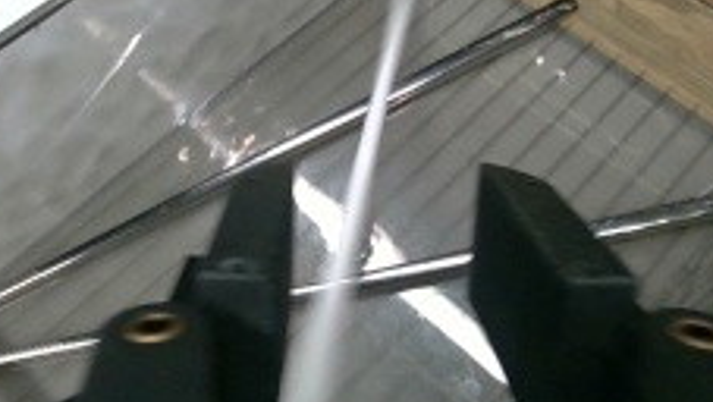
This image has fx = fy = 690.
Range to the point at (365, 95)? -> 23.3 cm.
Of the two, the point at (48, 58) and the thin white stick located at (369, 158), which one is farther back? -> The thin white stick located at (369, 158).
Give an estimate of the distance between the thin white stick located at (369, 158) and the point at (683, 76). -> 10.8 cm.
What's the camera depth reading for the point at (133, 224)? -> 21.0 cm.
